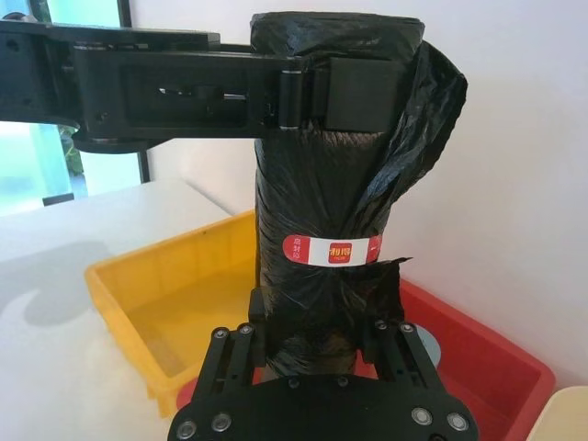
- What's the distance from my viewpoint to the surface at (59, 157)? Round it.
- 172cm
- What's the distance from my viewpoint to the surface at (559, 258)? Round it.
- 29cm
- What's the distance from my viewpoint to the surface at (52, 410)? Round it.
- 31cm
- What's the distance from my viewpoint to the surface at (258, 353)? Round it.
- 14cm
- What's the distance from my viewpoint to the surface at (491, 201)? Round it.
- 32cm
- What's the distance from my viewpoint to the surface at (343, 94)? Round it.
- 10cm
